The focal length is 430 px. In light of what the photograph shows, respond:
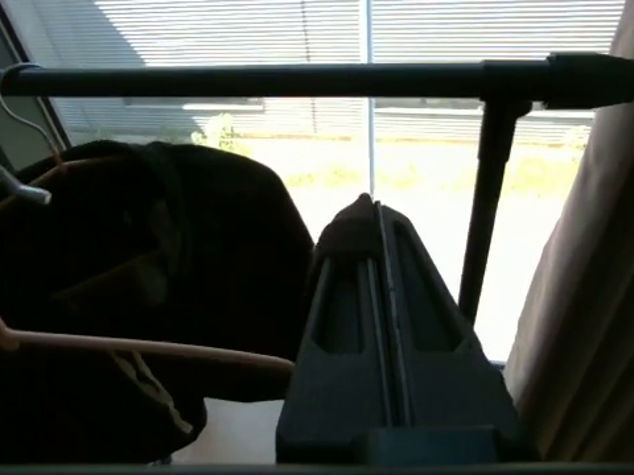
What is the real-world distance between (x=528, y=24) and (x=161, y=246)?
73.2cm

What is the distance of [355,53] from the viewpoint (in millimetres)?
872

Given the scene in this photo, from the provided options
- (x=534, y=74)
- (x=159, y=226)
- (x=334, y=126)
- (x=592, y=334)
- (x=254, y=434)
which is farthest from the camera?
(x=254, y=434)

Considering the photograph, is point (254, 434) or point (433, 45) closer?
point (433, 45)

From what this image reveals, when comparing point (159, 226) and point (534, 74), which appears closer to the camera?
point (534, 74)

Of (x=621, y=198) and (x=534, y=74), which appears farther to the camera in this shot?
(x=621, y=198)

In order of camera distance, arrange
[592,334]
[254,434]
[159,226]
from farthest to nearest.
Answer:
[254,434], [592,334], [159,226]

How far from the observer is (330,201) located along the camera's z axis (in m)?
1.136

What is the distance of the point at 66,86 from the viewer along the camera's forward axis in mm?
339

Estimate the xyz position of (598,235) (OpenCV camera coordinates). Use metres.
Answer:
(0.436, -0.003, 0.636)

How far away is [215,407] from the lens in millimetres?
1430

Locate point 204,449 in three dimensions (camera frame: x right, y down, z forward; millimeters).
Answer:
(-343, 651, 1337)

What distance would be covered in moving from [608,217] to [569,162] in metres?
0.317

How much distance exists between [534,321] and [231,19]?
2.822 ft

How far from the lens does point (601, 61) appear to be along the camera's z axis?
9.61 inches

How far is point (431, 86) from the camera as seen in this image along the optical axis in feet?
0.895

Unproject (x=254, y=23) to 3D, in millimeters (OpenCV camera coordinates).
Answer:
(-126, -441, 889)

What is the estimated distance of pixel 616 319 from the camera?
0.716 meters

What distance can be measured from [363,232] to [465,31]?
83.2 centimetres

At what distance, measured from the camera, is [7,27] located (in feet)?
3.372

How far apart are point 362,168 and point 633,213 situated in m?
0.579

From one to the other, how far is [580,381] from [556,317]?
19.3 cm

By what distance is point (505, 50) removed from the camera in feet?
2.597
